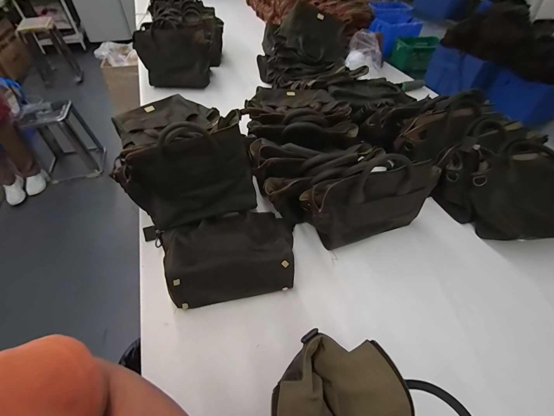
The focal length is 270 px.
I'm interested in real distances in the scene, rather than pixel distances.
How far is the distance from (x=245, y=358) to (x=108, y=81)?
1.822 metres

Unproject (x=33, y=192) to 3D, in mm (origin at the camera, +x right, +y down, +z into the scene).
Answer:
(-1620, -104, 1780)

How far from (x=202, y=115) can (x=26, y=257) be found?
2.020 m

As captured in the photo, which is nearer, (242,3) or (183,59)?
(183,59)

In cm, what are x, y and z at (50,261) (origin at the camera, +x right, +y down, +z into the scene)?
(-169.8, 40.2, 200.7)

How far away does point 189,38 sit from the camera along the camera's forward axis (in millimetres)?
1059

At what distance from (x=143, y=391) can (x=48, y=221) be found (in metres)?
2.209

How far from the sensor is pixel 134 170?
0.537m

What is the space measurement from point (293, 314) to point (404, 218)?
35.0cm

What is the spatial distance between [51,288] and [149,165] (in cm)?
222.0

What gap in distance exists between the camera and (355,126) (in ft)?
2.444

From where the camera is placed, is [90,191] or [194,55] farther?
[90,191]

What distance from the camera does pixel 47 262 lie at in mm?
2001

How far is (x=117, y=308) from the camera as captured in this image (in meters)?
2.228

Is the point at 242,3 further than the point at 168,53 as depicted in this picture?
Yes

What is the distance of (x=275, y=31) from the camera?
1.128 metres

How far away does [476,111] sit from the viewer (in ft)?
2.267

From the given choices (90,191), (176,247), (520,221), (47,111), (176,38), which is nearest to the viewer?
(176,247)

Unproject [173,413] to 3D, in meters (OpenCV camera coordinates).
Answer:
(-0.110, 0.218, 0.284)

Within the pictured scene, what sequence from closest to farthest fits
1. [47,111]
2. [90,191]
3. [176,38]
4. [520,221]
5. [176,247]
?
[176,247] < [520,221] < [176,38] < [47,111] < [90,191]

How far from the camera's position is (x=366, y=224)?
0.606 meters

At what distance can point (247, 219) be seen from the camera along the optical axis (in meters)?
0.622

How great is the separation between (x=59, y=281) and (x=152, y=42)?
78.09 inches
